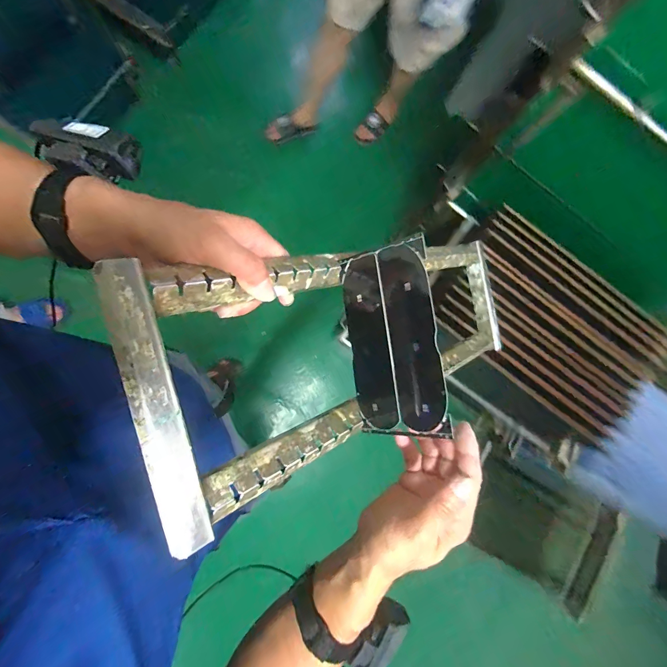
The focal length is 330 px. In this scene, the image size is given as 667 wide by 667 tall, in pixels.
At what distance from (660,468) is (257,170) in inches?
84.69

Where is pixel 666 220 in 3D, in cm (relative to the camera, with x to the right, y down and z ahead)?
(82.8, -28.1, 82.2)

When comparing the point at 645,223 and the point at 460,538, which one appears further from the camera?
the point at 645,223

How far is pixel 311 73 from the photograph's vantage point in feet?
4.310

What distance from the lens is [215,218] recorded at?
0.242 metres

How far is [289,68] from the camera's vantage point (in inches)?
52.60

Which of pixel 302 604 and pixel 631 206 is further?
pixel 631 206

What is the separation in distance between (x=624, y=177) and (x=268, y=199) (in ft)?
4.988

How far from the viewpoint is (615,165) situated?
859 millimetres

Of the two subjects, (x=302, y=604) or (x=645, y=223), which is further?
(x=645, y=223)

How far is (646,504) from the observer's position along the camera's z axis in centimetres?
119.4

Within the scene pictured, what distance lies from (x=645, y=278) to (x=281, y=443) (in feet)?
3.549

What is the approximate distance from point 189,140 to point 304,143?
53.0cm

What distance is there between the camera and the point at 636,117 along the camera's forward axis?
1.692ft

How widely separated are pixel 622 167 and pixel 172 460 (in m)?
1.177

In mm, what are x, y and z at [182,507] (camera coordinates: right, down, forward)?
(-90, 104, 198)

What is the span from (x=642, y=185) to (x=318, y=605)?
44.89 inches

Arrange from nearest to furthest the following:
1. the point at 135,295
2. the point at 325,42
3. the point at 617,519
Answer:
the point at 135,295, the point at 325,42, the point at 617,519

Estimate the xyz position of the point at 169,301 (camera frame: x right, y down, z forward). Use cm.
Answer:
(-10.7, -2.1, 21.6)

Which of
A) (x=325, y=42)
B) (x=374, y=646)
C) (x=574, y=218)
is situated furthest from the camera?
(x=325, y=42)

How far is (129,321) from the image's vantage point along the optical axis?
0.625 feet

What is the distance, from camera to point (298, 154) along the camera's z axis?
65.40 inches

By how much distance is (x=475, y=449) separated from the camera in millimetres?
277
